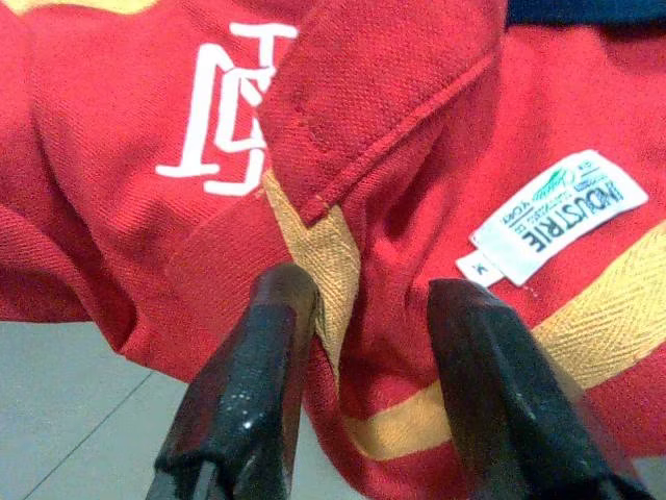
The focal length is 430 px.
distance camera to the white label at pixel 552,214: 10.6 cm
